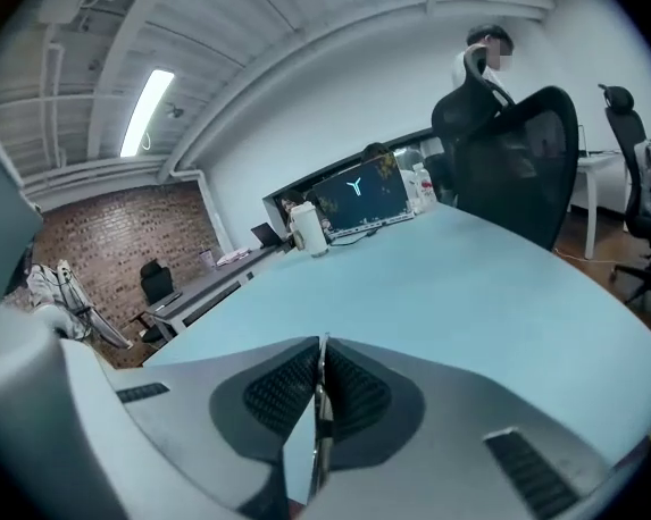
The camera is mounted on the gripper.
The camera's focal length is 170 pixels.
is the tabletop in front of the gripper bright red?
No, it's pale blue.
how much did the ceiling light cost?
Can't tell the light's price from a photo.
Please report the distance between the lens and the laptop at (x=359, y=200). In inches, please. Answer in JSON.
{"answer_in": 25.2}
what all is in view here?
A gripper over a pale table, with office chairs, a screen, a white container, a bottle, desks, a person and a brick wall behind.
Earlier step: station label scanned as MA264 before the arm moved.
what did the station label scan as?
The station label scanned as MA264.
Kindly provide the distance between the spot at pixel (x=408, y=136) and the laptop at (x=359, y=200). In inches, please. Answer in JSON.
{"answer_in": 61.0}
